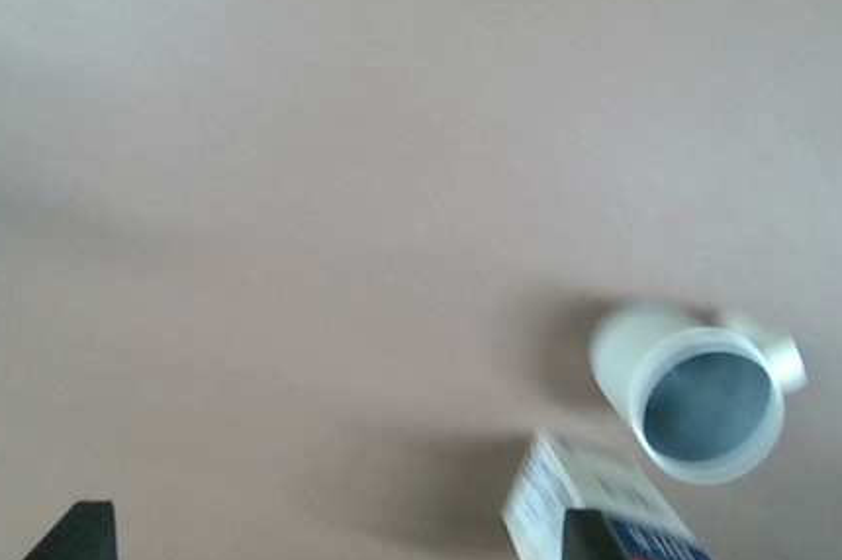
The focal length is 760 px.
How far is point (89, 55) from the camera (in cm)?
48.2
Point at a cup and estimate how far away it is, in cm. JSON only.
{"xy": [698, 386], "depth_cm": 51.3}
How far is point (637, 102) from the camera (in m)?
0.490
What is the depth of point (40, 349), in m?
0.514
